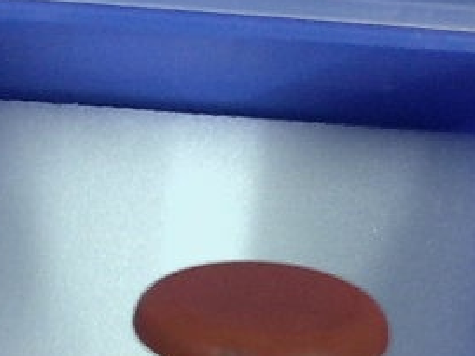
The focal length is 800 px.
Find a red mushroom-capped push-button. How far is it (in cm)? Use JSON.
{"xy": [257, 332], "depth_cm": 12.2}
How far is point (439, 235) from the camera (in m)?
0.240
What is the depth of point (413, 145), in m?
0.236
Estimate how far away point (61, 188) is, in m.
0.234
